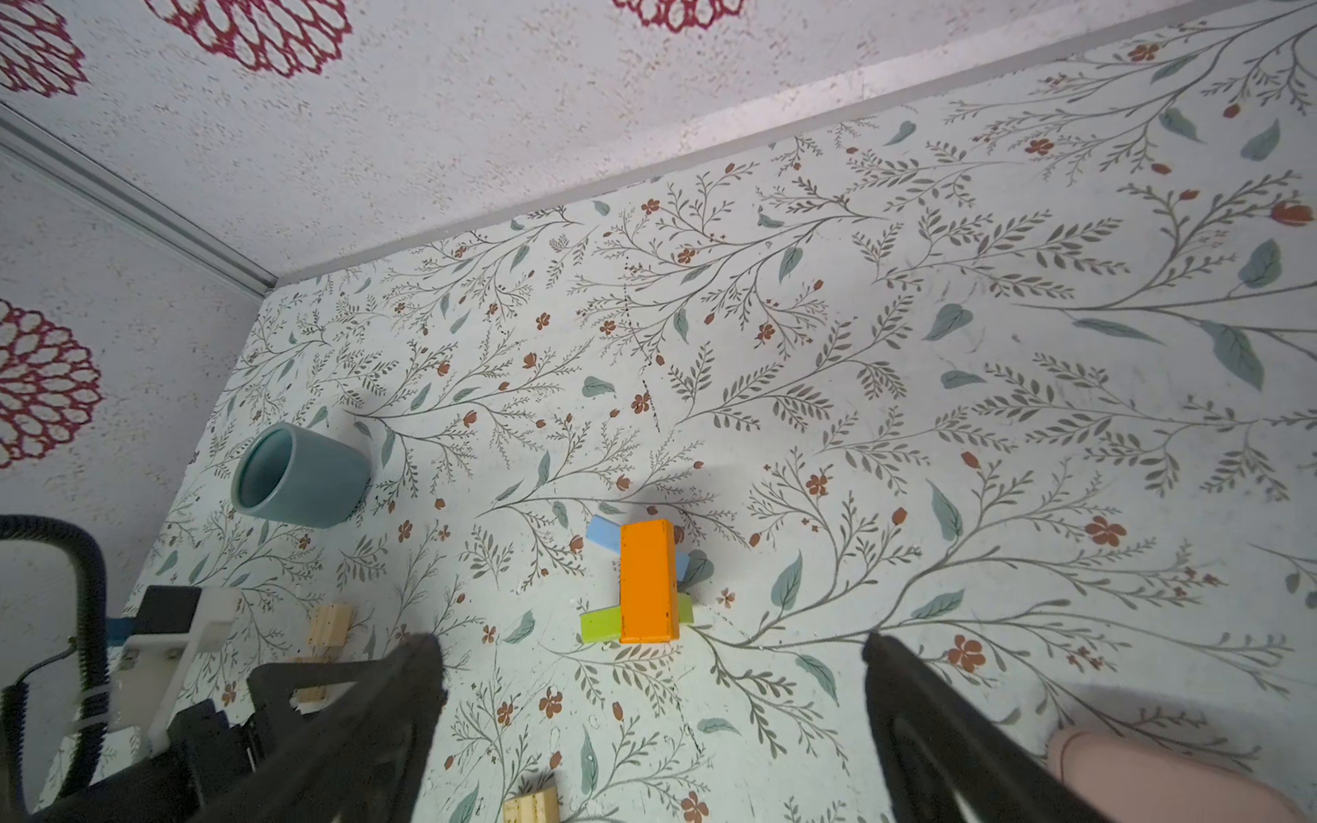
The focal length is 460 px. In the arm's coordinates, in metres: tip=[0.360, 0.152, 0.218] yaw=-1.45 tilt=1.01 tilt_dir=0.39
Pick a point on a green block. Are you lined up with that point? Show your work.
Green block: pixel (598, 625)
Where the gripper would land, going straight down: (791, 658)
Gap right in the image ≈ -0.099 m
Gap up in the image ≈ 0.017 m
Image right, in the arm's axes = (cos(yaw), sin(yaw)) = (cos(-1.45), sin(-1.45)) = (0.121, -0.993)
Image up, in the arm's axes = (-sin(yaw), cos(yaw)) = (0.993, 0.121)
Move = gap right × image right + gap up × image up = -0.099 × (0.121, -0.993) + 0.017 × (0.993, 0.121) = (0.005, 0.100) m
Goal = tip + move = (0.360, 0.152) + (0.005, 0.100) = (0.365, 0.252) m
Distance to move = √(0.005² + 0.100²) = 0.100 m
Lined up (within 0.02 m)? 0.100 ≥ 0.02, so no
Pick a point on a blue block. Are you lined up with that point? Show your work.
Blue block: pixel (605, 533)
Where the gripper would land, going straight down: (791, 658)
Gap right in the image ≈ -0.097 m
Gap up in the image ≈ 0.065 m
Image right, in the arm's axes = (cos(yaw), sin(yaw)) = (cos(-1.45), sin(-1.45)) = (0.121, -0.993)
Image up, in the arm's axes = (-sin(yaw), cos(yaw)) = (0.993, 0.121)
Move = gap right × image right + gap up × image up = -0.097 × (0.121, -0.993) + 0.065 × (0.993, 0.121) = (0.053, 0.104) m
Goal = tip + move = (0.360, 0.152) + (0.053, 0.104) = (0.413, 0.256) m
Distance to move = √(0.053² + 0.104²) = 0.117 m
Lined up (within 0.02 m)? 0.117 ≥ 0.02, so no
